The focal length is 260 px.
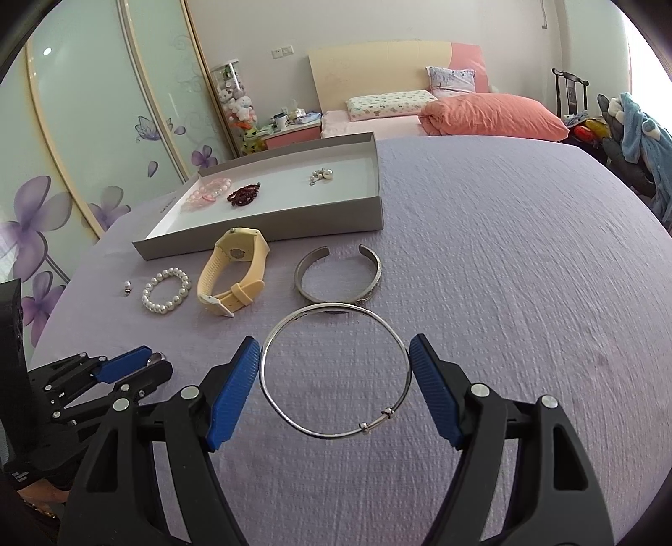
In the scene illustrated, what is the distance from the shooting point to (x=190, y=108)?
1421 millimetres

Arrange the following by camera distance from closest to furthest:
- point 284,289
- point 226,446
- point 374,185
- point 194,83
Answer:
point 226,446, point 284,289, point 374,185, point 194,83

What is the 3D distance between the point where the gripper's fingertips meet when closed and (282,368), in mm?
51

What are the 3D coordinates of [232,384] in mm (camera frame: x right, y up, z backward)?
(-36, -39, -80)

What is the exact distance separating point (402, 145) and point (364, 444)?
1.325 ft

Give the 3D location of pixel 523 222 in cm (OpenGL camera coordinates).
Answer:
(18.4, 4.9, -20.2)

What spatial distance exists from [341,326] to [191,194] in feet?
1.259

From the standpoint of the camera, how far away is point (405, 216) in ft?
0.786

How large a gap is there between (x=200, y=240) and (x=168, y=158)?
5.038ft

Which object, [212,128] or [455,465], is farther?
[212,128]

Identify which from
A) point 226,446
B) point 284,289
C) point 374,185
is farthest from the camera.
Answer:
point 374,185

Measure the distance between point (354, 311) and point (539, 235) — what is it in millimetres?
189

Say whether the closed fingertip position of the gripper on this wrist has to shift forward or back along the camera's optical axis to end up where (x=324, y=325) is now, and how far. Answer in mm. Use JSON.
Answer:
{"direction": "forward", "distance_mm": 45}

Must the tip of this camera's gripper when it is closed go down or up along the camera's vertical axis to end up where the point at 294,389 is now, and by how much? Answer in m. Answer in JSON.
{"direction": "down", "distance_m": 0.035}

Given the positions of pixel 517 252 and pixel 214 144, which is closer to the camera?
pixel 517 252

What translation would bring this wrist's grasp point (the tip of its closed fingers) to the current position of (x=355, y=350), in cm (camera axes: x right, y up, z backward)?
(1.1, -1.2, -2.7)

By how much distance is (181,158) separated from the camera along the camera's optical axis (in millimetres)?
1365

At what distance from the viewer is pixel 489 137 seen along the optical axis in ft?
1.192

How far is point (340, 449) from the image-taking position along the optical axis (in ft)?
0.378

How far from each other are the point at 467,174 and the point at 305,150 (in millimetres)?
243

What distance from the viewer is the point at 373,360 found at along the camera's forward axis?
0.149m

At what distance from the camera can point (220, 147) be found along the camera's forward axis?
187.8cm

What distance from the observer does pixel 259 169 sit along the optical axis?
39.5cm

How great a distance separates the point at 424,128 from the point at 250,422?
1.547 metres

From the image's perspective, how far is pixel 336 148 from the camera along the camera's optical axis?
36.6 cm

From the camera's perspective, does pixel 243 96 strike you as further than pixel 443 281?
Yes

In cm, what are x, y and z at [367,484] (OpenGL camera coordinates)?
(1.6, -10.8, -9.9)
